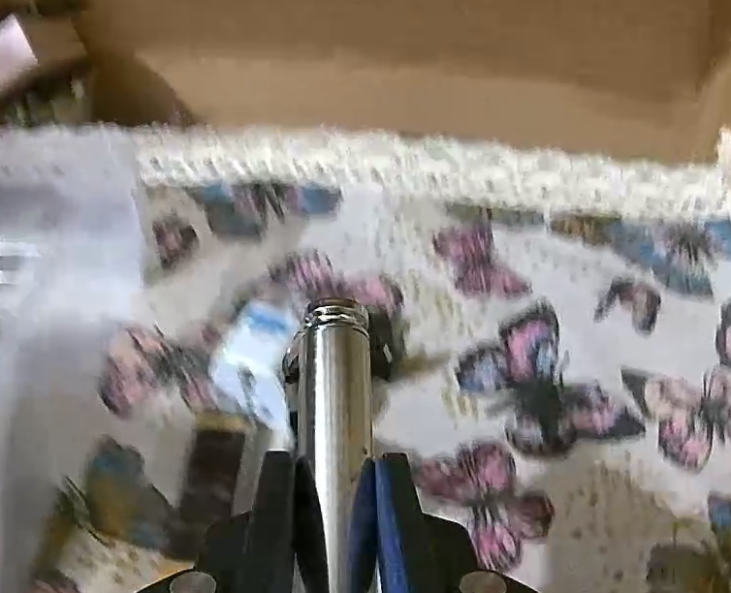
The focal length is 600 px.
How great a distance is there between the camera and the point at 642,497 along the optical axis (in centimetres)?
20.6

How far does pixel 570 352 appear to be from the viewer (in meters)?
0.258

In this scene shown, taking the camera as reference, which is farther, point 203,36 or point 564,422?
point 203,36

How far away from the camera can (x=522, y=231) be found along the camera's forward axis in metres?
0.318

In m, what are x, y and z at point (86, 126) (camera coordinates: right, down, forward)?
(-0.185, -0.117, 0.361)

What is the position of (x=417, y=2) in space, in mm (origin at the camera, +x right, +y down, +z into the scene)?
(35, -189, 351)

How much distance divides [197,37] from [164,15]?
2.9 centimetres

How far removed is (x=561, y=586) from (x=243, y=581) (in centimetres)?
14.8

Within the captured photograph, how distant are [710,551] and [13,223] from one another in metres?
0.388

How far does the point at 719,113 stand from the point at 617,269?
14.7cm

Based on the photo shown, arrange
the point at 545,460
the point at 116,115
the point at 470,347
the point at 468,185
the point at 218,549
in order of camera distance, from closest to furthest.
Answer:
the point at 218,549, the point at 545,460, the point at 470,347, the point at 468,185, the point at 116,115

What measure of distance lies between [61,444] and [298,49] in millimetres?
290

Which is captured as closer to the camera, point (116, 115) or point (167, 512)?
point (167, 512)

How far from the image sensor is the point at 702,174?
1.059 feet

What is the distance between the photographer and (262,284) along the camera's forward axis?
0.935 ft

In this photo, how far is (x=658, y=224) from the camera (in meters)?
0.315

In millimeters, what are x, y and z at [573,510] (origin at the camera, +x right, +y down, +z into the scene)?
(79, 79, 204)

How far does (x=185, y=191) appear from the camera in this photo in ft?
1.083

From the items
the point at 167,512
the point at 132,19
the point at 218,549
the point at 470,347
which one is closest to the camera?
the point at 218,549

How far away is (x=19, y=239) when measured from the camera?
30.4cm

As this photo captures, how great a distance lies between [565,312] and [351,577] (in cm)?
20.5

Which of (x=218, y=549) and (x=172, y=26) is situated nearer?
(x=218, y=549)

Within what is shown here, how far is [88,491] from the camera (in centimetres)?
20.1
